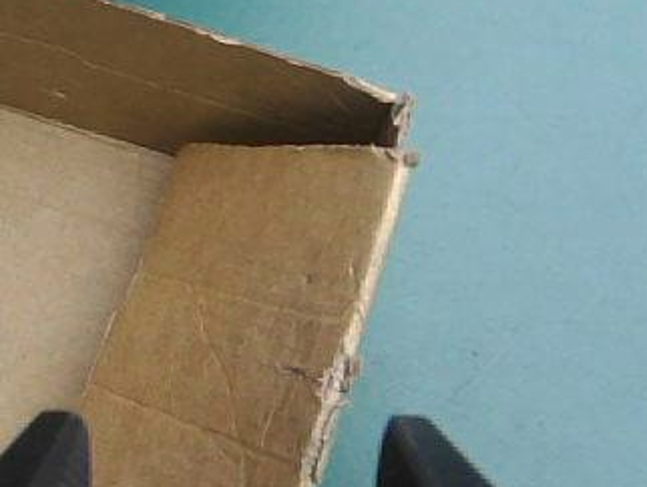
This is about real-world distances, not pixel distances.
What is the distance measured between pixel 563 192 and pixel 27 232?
18.6 centimetres

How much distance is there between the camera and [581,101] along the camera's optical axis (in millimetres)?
366

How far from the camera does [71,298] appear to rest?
31.3 cm

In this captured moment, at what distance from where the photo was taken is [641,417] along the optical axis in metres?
0.350

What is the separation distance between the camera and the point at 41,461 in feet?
0.328

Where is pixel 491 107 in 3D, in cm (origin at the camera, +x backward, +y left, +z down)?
(-36.5, -6.0, -4.9)

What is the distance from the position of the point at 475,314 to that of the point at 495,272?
17 millimetres

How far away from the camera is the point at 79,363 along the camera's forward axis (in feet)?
1.019

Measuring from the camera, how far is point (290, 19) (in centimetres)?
36.4

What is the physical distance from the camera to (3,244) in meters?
0.315

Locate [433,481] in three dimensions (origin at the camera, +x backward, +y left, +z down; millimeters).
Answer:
(-102, -11, 24)

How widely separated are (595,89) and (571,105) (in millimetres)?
10

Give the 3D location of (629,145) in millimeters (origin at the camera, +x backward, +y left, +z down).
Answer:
(-365, -107, -35)

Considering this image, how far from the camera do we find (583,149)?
364 mm

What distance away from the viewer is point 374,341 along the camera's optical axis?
13.78 inches

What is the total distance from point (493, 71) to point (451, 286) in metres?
0.080

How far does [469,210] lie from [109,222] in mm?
127
